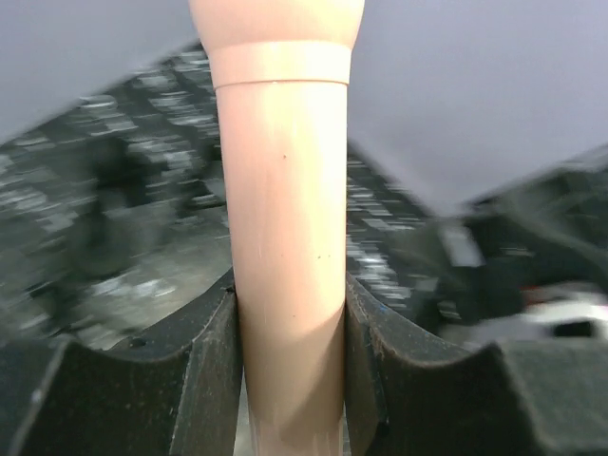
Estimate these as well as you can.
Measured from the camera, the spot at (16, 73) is 0.493 metres away.
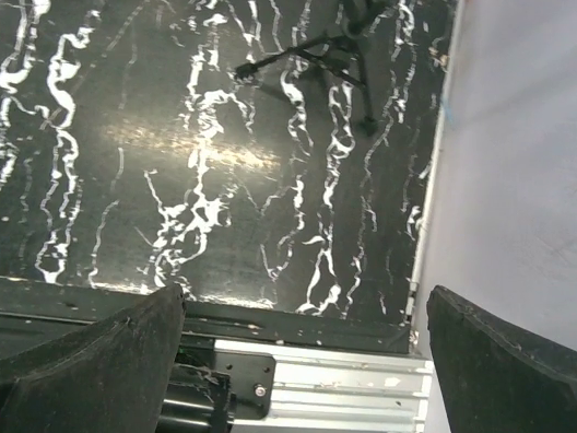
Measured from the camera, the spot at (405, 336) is 0.507 metres away.
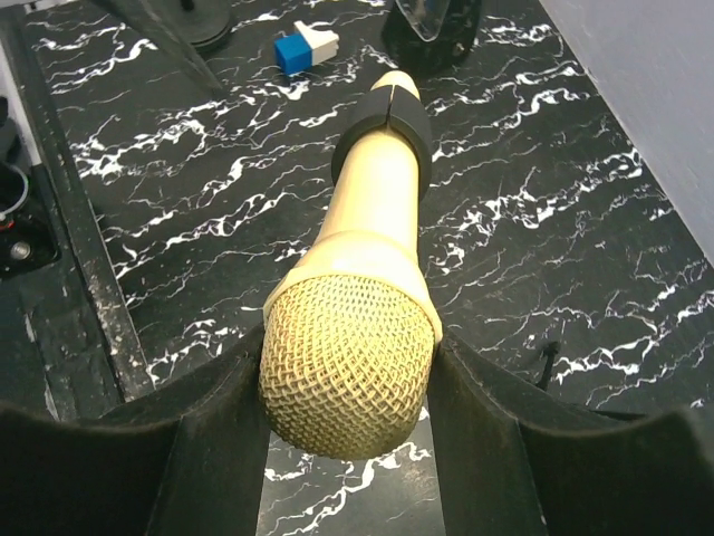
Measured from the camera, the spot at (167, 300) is 0.499 metres away.
